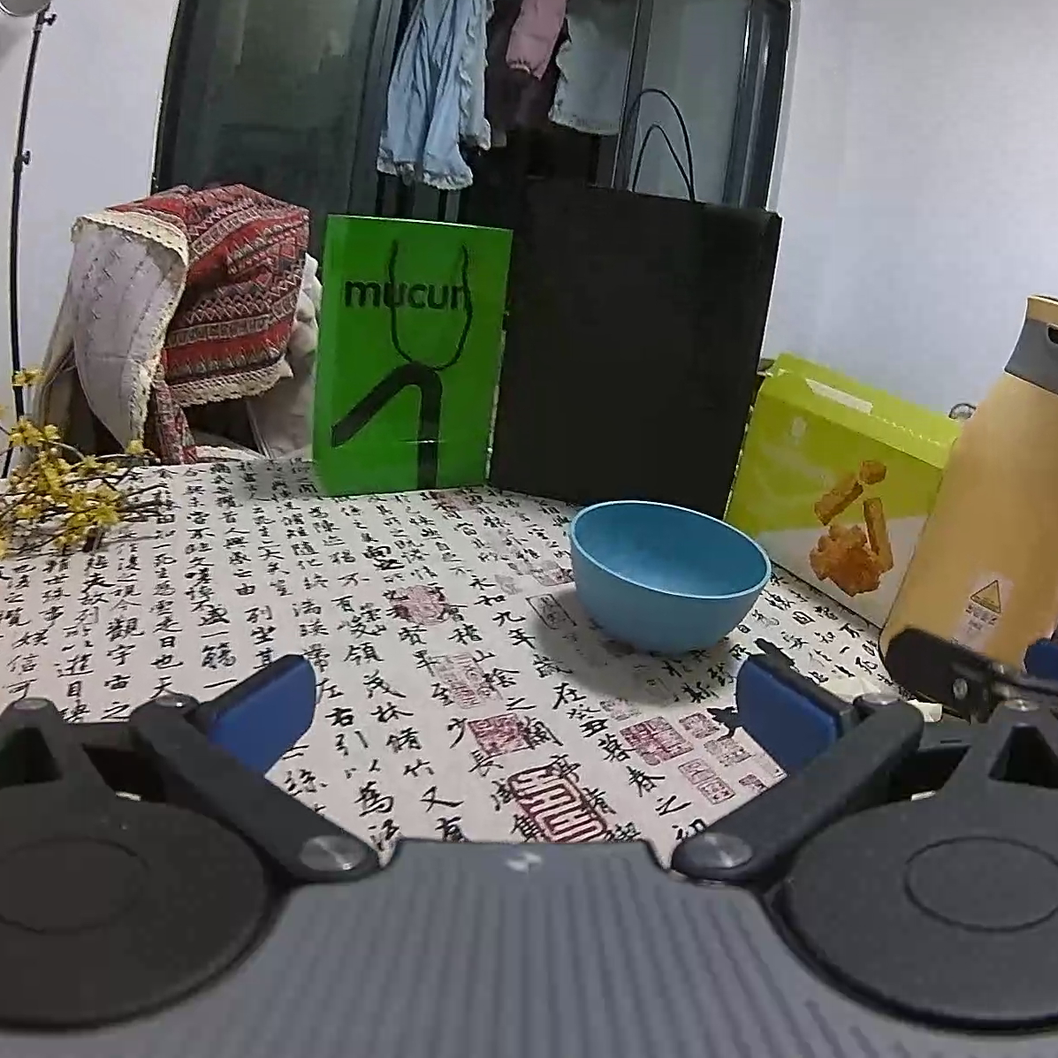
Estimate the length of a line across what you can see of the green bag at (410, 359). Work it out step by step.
True span: about 18.5 cm
Opposite edges: (318, 353), (498, 366)
Span in the image = sqrt((498 - 318)^2 + (366 - 353)^2) = 180 px
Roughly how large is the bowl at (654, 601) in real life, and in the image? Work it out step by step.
True span: about 12.8 cm
Opposite edges: (572, 556), (754, 602)
Span in the image = sqrt((754 - 572)^2 + (602 - 556)^2) = 188 px
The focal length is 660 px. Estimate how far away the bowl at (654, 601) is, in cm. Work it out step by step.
Depth = focal length * true span / span in the image = 660 * 12.8 / 188 = 44.9 cm
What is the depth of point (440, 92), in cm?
232.1
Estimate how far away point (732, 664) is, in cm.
47.1
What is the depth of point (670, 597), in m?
0.410
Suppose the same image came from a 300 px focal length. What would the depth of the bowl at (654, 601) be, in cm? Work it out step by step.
Depth = focal length * true span / span in the image = 300 * 12.8 / 188 = 20.4 cm
